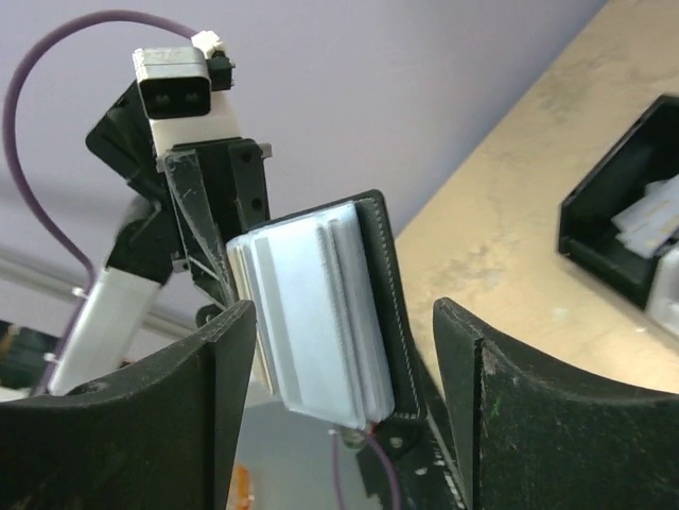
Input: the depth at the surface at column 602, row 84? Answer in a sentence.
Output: The surface at column 602, row 84 sits about 22.4 inches away.
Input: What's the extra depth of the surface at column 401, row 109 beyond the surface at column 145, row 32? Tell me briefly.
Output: Estimated 6.0 inches.
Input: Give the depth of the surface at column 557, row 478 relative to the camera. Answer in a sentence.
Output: The camera is 2.6 inches from the surface at column 557, row 478.
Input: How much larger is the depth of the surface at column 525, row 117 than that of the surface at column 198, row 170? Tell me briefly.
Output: Approximately 15.1 inches.
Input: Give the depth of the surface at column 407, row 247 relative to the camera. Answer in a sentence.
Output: I'd estimate 29.4 inches.
